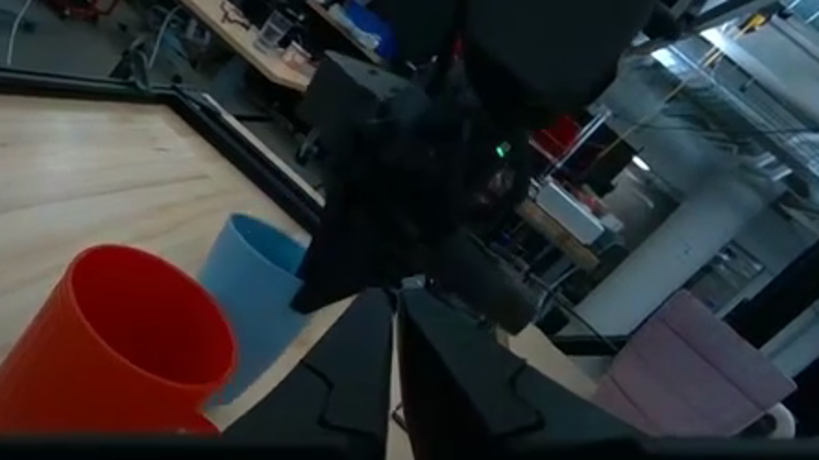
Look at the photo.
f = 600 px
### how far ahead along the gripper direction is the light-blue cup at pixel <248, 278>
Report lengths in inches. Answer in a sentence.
To be level with the light-blue cup at pixel <248, 278>, the gripper must still advance 8.0 in.

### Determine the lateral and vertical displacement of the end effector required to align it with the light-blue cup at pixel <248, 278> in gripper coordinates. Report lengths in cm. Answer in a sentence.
In the gripper frame, pointing the fingers straight at the light-blue cup at pixel <248, 278> calls for a shift of 6.2 cm to the left and 9.0 cm down.

